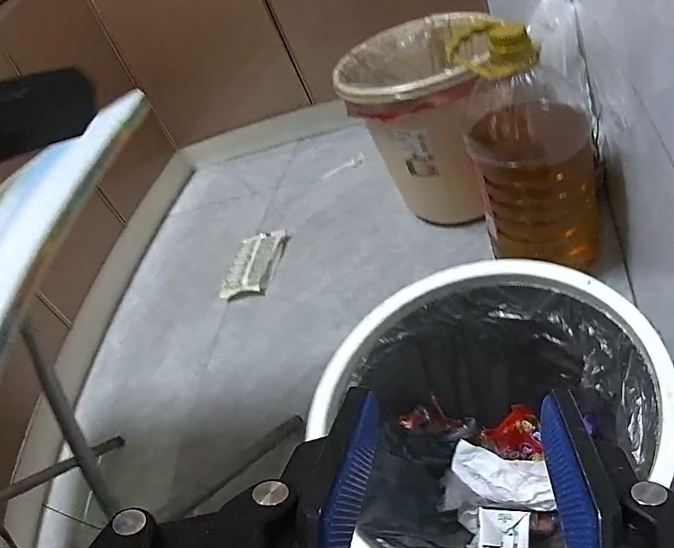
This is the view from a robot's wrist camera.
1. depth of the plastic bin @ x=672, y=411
It's about 8.9 in away.
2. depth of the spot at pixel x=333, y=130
It's about 46.2 in away.
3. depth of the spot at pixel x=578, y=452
It's about 3.1 in away.
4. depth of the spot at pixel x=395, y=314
It's about 14.5 in away.
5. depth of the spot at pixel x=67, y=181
It's about 11.9 in away.
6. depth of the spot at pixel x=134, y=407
It's about 32.8 in away.
